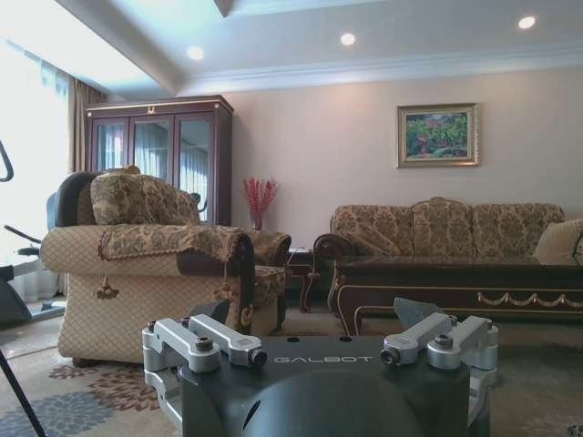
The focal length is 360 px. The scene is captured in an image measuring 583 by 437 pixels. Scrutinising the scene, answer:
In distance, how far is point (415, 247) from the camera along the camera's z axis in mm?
3322

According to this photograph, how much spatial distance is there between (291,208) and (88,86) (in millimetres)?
2683

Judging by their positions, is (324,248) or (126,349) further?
(324,248)

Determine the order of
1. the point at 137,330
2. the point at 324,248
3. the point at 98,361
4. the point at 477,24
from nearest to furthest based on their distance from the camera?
the point at 137,330 < the point at 98,361 < the point at 324,248 < the point at 477,24

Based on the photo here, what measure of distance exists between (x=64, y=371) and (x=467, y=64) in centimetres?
414.7

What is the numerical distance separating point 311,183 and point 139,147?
1.872 meters

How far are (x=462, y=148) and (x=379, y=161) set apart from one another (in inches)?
32.33

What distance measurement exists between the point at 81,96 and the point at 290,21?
2.469m

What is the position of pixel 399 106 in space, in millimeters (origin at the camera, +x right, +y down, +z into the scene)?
(1102, -1208, 3704)

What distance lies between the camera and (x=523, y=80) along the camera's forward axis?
3.530 m

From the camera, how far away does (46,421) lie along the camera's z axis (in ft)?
3.915

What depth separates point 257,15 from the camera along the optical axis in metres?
3.029

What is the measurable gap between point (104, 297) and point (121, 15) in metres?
2.694

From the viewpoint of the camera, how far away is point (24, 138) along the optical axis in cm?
331.5

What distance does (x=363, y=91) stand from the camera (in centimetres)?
379.9

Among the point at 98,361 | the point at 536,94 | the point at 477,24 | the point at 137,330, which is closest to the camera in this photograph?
the point at 137,330

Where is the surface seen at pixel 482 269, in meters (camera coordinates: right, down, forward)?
(0.812, 0.195, 1.531)

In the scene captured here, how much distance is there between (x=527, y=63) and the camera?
3.529 metres

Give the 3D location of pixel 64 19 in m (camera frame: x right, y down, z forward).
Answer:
(-1.768, -1.579, 2.751)

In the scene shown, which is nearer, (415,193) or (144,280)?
(144,280)

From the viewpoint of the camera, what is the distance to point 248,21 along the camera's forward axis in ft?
10.220

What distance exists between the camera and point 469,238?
325.0cm
